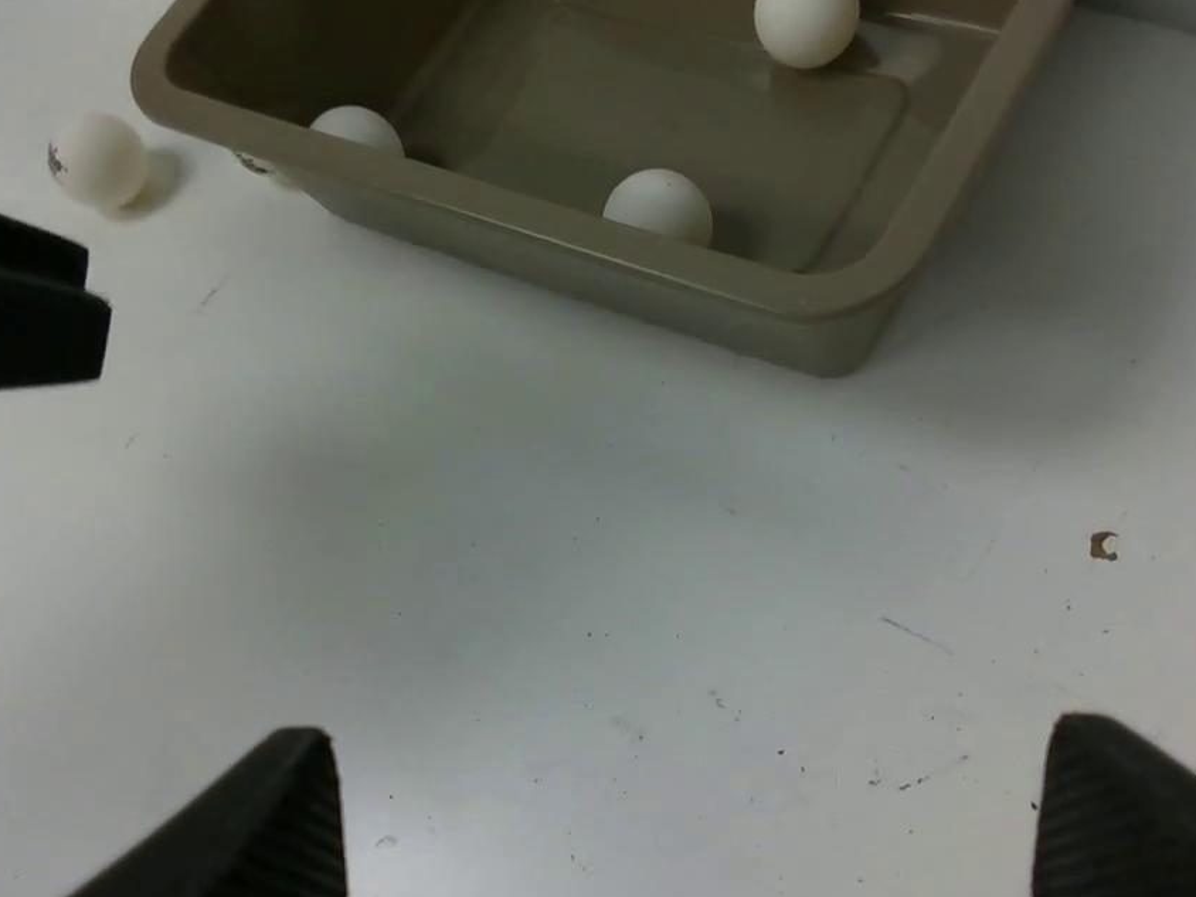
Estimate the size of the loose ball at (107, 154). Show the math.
True size ≈ 3.8 cm
Edge pixels: (70, 192), (133, 129)
Size in pixels = √((133 − 70)² + (192 − 129)²) = 89 px
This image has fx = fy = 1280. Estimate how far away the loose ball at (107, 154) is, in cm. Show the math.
Distance from the camera = focal length × true size / size in pixels = 1280 × 3.8 / 89 = 54.7 cm
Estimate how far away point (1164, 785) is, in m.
0.099
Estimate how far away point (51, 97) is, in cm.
63.3
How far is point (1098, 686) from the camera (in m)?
0.381
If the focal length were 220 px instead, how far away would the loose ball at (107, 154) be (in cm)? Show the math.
Distance from the camera = focal length × true size / size in pixels = 220 × 3.8 / 89 = 9.4 cm
